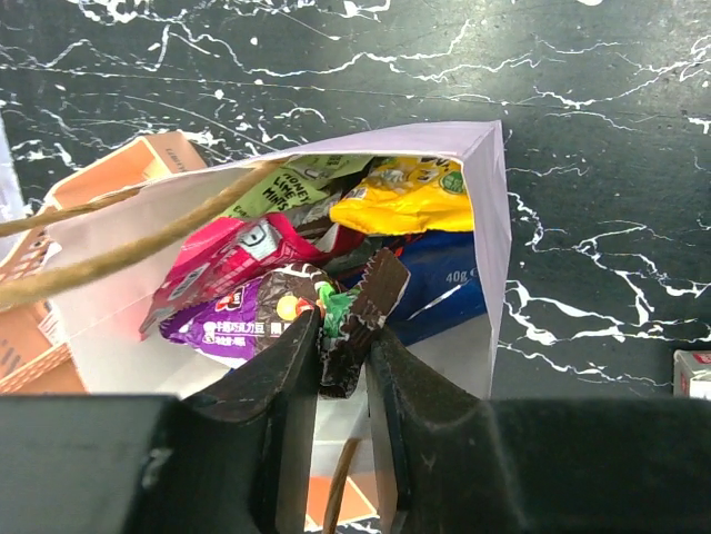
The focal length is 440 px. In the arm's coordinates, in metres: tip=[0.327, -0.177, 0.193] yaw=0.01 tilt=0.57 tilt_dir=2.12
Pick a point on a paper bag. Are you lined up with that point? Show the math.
Paper bag: pixel (102, 314)
Going straight down, the gripper lands at: (427, 205)
Offset right in the image ≈ -0.099 m
Offset up in the image ≈ -0.009 m
Image right, in the arm's axes = (cos(yaw), sin(yaw)) = (cos(0.01), sin(0.01)) = (1.000, 0.010)
Image up, in the arm's axes = (-sin(yaw), cos(yaw)) = (-0.010, 1.000)
Move = offset right × image right + offset up × image up = -0.099 × (1.000, 0.010) + (-0.009) × (-0.010, 1.000) = (-0.099, -0.010) m
New position = tip + move = (0.327, -0.177) + (-0.099, -0.010) = (0.228, -0.187) m
Length of the move = √((-0.099)² + (-0.010)²) = 0.100 m
Lined up (within 0.02 m)? 0.100 ≥ 0.02, so no
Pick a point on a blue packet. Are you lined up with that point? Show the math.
Blue packet: pixel (442, 297)
Going straight down, the gripper lands at: (427, 205)
Offset right in the image ≈ 0.029 m
Offset up in the image ≈ 0.000 m
Image right, in the arm's axes = (cos(yaw), sin(yaw)) = (cos(0.01), sin(0.01)) = (1.000, 0.010)
Image up, in the arm's axes = (-sin(yaw), cos(yaw)) = (-0.010, 1.000)
Move = offset right × image right + offset up × image up = 0.029 × (1.000, 0.010) + 0.000 × (-0.010, 1.000) = (0.029, 0.000) m
New position = tip + move = (0.327, -0.177) + (0.029, 0.000) = (0.356, -0.177) m
Length of the move = √(0.029² + 0.000²) = 0.029 m
Lined up (within 0.02 m)? 0.029 ≥ 0.02, so no
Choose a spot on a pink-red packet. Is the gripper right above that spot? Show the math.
Pink-red packet: pixel (233, 250)
Going straight down, the gripper lands at: (427, 205)
Offset right in the image ≈ -0.049 m
Offset up in the image ≈ 0.016 m (measured parallel to the ground, though from here the point appears below the landing spot)
Image right, in the arm's axes = (cos(yaw), sin(yaw)) = (cos(0.01), sin(0.01)) = (1.000, 0.010)
Image up, in the arm's axes = (-sin(yaw), cos(yaw)) = (-0.010, 1.000)
Move = offset right × image right + offset up × image up = -0.049 × (1.000, 0.010) + 0.016 × (-0.010, 1.000) = (-0.049, 0.016) m
New position = tip + move = (0.327, -0.177) + (-0.049, 0.016) = (0.278, -0.161) m
Length of the move = √((-0.049)² + 0.016²) = 0.052 m
Lined up (within 0.02 m)? 0.052 ≥ 0.02, so no
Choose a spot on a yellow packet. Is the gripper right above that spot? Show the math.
Yellow packet: pixel (411, 194)
Going straight down, the gripper lands at: (427, 205)
Offset right in the image ≈ 0.013 m (measured parallel to the ground, though from here the point appears left of the landing spot)
Offset up in the image ≈ 0.037 m
Image right, in the arm's axes = (cos(yaw), sin(yaw)) = (cos(0.01), sin(0.01)) = (1.000, 0.010)
Image up, in the arm's axes = (-sin(yaw), cos(yaw)) = (-0.010, 1.000)
Move = offset right × image right + offset up × image up = 0.013 × (1.000, 0.010) + 0.037 × (-0.010, 1.000) = (0.013, 0.037) m
New position = tip + move = (0.327, -0.177) + (0.013, 0.037) = (0.340, -0.140) m
Length of the move = √(0.013² + 0.037²) = 0.039 m
Lined up (within 0.02 m)? 0.039 ≥ 0.02, so no
